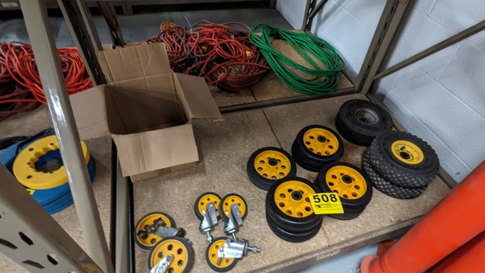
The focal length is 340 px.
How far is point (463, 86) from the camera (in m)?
1.196
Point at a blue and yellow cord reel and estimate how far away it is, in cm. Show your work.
Pixel: (43, 171)
Edge pixels: (2, 150), (92, 181)
Size in the image = sqrt((92 - 2)**2 + (181 - 150)**2) = 95 px
True size ~ 29.1 cm
Distance from the camera = focal length * true size / size in the image = 340 * 29.1 / 95 = 104.1 cm
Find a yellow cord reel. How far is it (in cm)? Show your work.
Pixel: (31, 160)
Edge pixels: (13, 173), (88, 149)
Size in the image = sqrt((88 - 13)**2 + (173 - 149)**2) = 79 px
True size ~ 23.4 cm
Distance from the camera = focal length * true size / size in the image = 340 * 23.4 / 79 = 100.7 cm
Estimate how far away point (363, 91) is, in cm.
160.8
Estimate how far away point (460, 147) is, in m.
1.254
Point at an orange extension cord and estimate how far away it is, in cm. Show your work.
Pixel: (213, 53)
Edge pixels: (138, 43), (266, 71)
Size in the image = sqrt((266 - 138)**2 + (71 - 43)**2) = 131 px
True size ~ 62.3 cm
Distance from the camera = focal length * true size / size in the image = 340 * 62.3 / 131 = 161.7 cm
